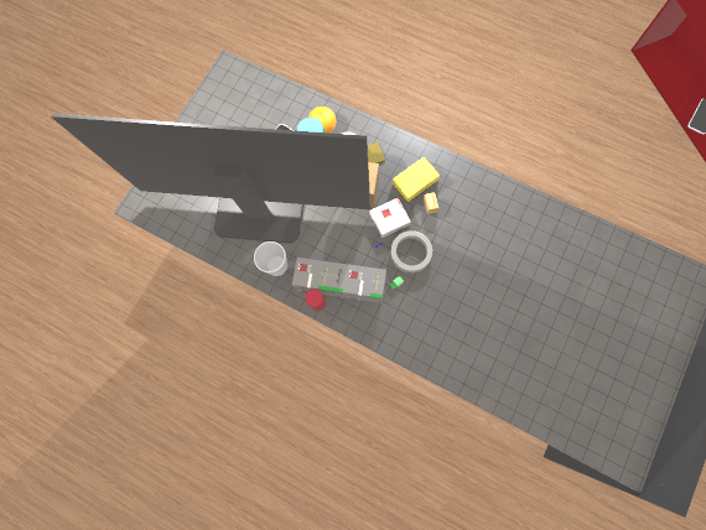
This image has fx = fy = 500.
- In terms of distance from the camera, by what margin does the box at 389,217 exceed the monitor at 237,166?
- It's 0.22 metres farther away.
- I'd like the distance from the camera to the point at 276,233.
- That's 1.27 metres.
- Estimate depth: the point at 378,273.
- About 1.17 metres from the camera.
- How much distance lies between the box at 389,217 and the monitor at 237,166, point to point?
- Around 0.41 metres.
